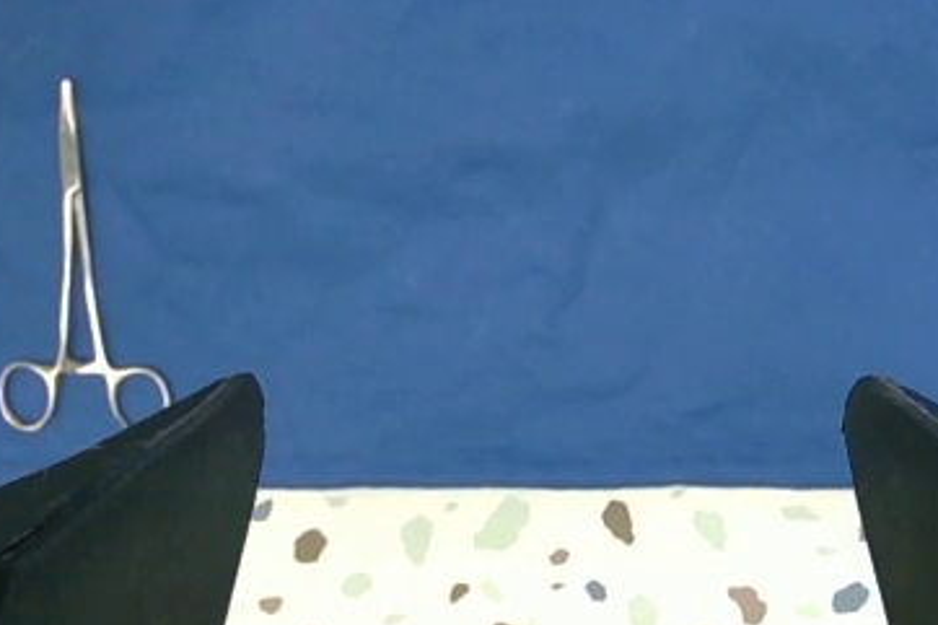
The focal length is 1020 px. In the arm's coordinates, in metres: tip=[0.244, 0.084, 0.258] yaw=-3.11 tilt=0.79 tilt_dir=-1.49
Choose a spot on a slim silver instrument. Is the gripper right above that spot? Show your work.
Slim silver instrument: at (79, 242)
Where the gripper would land: (592, 272)
Offset right in the image ≈ -0.200 m
Offset up in the image ≈ 0.011 m
Image right, in the arm's axes = (cos(yaw), sin(yaw)) = (cos(-3.11), sin(-3.11)) = (-1.000, -0.032)
Image up, in the arm's axes = (-sin(yaw), cos(yaw)) = (0.032, -1.000)
Move = offset right · image right + offset up · image up = -0.200 · (-1.000, -0.032) + 0.011 · (0.032, -1.000) = (0.200, -0.005) m
Target = tip + move = (0.244, 0.084) + (0.200, -0.005) = (0.444, 0.079) m
Distance to move = √(0.200² + (-0.005)²) = 0.200 m
Lined up (within 0.02 m)? 0.200 ≥ 0.02, so no
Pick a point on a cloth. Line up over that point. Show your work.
Cloth: at (555, 27)
Where the gripper would land: (592, 272)
Offset right in the image ≈ -0.013 m
Offset up in the image ≈ 0.091 m
Image right, in the arm's axes = (cos(yaw), sin(yaw)) = (cos(-3.11), sin(-3.11)) = (-1.000, -0.032)
Image up, in the arm's axes = (-sin(yaw), cos(yaw)) = (0.032, -1.000)
Move = offset right · image right + offset up · image up = -0.013 · (-1.000, -0.032) + 0.091 · (0.032, -1.000) = (0.016, -0.091) m
Target = tip + move = (0.244, 0.084) + (0.016, -0.091) = (0.260, -0.007) m
Distance to move = √(0.016² + (-0.091)²) = 0.092 m
Lined up before the move (within 0.02 m)? 0.092 ≥ 0.02, so no
